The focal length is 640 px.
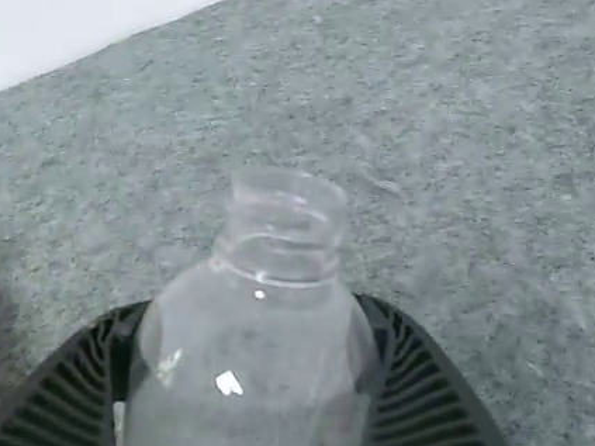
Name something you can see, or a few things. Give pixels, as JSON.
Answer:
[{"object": "clear bottle", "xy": [252, 345]}]

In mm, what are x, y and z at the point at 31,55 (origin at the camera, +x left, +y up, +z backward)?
(149, 94, -342)

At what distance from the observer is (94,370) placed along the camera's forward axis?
0.341 ft

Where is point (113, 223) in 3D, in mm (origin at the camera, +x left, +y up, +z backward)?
(80, 0, -271)

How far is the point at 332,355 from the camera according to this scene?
0.380 feet

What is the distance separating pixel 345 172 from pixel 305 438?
167mm

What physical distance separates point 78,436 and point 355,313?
5.4 cm

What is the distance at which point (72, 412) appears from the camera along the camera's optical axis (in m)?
0.093

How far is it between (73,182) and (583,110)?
222mm

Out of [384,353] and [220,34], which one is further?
[220,34]

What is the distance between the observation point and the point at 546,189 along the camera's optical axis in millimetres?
248

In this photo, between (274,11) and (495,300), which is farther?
(274,11)

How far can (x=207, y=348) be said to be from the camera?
0.371 ft

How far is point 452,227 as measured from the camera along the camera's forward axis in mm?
245

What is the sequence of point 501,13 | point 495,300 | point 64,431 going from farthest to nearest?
1. point 501,13
2. point 495,300
3. point 64,431

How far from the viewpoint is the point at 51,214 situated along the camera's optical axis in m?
0.280

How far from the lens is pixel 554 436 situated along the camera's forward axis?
20.0cm

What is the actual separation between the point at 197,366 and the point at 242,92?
0.213 m
